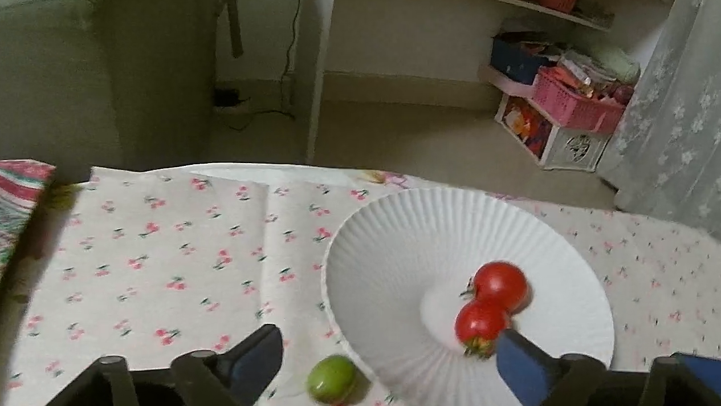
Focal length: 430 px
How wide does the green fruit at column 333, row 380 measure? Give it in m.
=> roughly 0.028 meters
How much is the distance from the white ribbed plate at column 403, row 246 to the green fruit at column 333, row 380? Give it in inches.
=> roughly 4.9 inches
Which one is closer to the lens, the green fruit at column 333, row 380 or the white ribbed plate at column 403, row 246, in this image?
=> the green fruit
